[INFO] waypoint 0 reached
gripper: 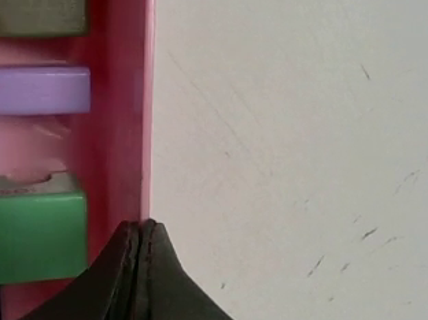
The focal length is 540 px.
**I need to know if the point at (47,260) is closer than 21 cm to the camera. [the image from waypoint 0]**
Yes

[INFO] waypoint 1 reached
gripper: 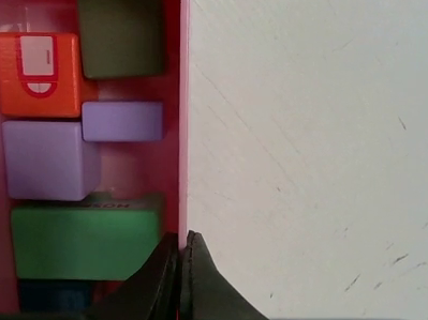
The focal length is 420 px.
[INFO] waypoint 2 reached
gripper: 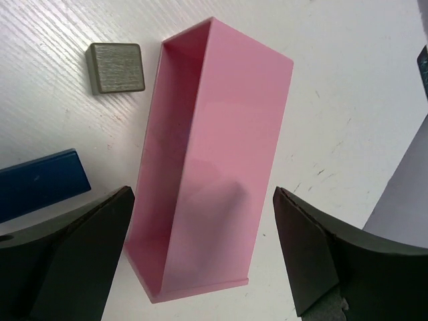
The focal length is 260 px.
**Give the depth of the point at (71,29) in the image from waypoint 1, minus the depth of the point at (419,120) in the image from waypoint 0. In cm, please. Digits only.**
-17

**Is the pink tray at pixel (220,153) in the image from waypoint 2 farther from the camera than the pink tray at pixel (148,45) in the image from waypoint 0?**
Yes

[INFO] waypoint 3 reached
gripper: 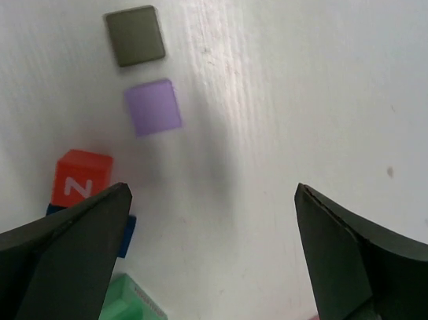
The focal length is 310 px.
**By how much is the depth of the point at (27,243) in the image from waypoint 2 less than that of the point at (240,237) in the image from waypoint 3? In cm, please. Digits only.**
19

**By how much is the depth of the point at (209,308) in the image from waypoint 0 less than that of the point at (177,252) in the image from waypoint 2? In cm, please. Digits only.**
7

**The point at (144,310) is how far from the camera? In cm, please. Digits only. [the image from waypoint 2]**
24

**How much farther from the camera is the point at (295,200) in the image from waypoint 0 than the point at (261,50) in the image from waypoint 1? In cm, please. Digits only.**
7

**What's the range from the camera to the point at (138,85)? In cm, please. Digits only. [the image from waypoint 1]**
17

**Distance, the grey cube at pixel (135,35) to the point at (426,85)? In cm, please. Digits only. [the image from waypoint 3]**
23

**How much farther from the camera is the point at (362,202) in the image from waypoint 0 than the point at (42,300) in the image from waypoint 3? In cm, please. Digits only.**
24

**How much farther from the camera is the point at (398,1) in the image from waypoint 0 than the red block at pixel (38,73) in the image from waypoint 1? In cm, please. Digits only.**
16

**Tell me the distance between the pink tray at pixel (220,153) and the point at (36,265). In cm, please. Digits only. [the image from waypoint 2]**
11

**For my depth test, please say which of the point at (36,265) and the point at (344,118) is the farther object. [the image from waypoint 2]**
point at (344,118)

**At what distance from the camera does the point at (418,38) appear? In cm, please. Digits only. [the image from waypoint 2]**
39

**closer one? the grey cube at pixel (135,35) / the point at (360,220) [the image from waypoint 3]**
point at (360,220)

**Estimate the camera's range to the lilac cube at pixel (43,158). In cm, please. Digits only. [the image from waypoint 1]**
15

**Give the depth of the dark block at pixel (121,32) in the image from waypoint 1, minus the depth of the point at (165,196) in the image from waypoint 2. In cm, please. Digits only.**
-7

